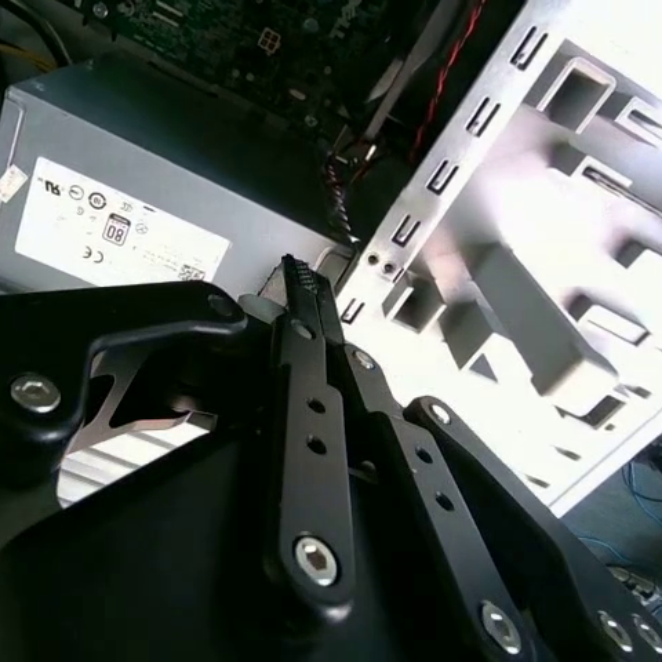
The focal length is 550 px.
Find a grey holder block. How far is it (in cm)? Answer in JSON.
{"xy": [573, 375], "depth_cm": 25.6}
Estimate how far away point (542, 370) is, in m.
0.273
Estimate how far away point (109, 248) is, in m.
0.218
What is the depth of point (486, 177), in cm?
34.8
